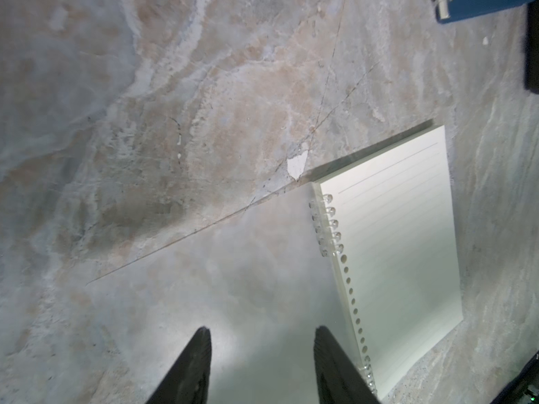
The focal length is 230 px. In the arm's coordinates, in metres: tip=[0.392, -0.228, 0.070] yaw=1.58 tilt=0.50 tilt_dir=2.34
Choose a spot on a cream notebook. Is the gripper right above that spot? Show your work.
Cream notebook: pixel (401, 245)
Where the gripper would land: (227, 271)
Error right in the picture ≈ 0.161 m
Error up in the picture ≈ -0.002 m
Picture right, in the arm's axes = (cos(yaw), sin(yaw)) = (cos(1.58), sin(1.58)) = (-0.009, 1.000)
Picture up, in the arm's axes = (-sin(yaw), cos(yaw)) = (-1.000, -0.009)
Move = error right × picture right + error up × picture up = 0.161 × (-0.009, 1.000) + (-0.002) × (-1.000, -0.009) = (0.001, 0.161) m
New position = tip + move = (0.392, -0.228) + (0.001, 0.161) = (0.393, -0.067) m
Distance to move = √(0.001² + 0.161²) = 0.161 m
Lined up (within 0.02 m)? 0.161 ≥ 0.02, so no
